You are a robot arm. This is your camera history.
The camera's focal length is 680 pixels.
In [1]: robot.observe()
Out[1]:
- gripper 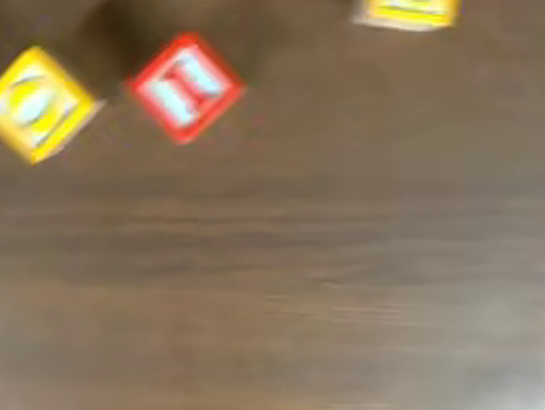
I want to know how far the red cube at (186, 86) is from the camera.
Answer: Around 24.4 centimeters
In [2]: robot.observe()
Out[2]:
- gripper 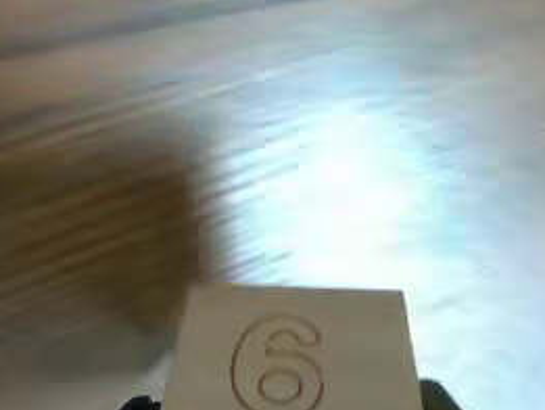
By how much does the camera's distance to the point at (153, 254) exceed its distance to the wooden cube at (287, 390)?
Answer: Around 3.2 centimeters
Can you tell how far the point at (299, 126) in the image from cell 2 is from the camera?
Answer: Around 10.9 centimeters
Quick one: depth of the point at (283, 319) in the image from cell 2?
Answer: Around 8.3 centimeters
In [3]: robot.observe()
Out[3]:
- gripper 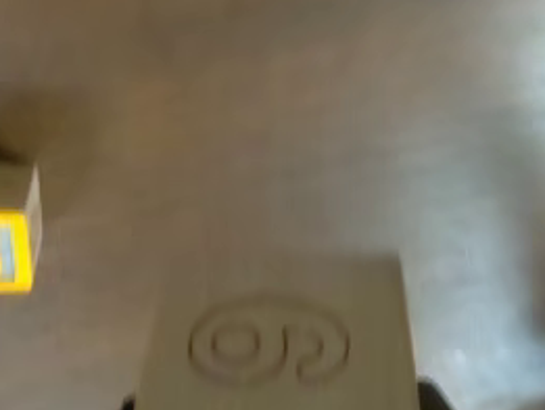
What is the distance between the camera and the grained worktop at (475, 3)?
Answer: Around 22.8 centimeters
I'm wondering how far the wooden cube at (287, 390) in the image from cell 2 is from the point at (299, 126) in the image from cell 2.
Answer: Around 4.8 centimeters
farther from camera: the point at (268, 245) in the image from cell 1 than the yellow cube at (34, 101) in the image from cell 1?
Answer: Yes
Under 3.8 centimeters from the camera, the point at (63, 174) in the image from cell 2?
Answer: No
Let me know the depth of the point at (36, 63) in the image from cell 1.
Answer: Around 23.8 centimeters
